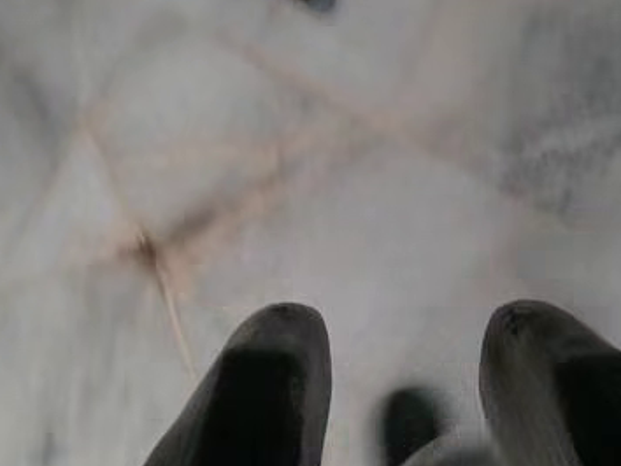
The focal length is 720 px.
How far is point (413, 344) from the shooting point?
673 mm

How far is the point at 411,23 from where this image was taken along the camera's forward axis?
2.374 feet

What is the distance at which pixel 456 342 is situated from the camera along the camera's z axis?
668 millimetres

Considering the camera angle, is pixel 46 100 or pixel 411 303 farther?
pixel 46 100

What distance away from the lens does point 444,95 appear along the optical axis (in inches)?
27.82

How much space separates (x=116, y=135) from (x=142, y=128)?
0.029m

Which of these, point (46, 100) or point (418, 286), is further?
point (46, 100)

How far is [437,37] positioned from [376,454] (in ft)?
1.362

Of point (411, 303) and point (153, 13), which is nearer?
point (411, 303)

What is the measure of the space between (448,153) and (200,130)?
0.815ft

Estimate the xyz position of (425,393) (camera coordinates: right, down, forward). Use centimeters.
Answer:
(11.0, 15.3, 66.5)

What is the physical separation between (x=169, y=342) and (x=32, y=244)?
0.581 feet

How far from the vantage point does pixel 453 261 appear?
26.76 inches

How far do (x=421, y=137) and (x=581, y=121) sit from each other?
0.511 feet

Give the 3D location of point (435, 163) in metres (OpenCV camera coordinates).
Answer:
(0.123, -0.067, 0.697)

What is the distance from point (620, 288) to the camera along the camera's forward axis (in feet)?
2.152

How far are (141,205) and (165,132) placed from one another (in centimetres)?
7.9

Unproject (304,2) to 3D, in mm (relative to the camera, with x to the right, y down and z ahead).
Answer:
(-5, -234, 741)

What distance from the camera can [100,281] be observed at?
2.372ft

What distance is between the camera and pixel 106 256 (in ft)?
2.383

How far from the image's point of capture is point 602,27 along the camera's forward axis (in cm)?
70.1
